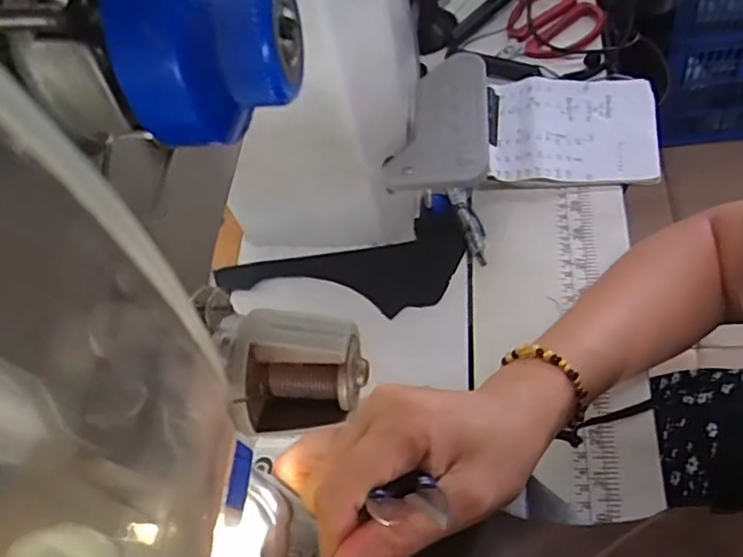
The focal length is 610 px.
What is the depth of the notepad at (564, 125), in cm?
50.4
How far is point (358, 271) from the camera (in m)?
0.465
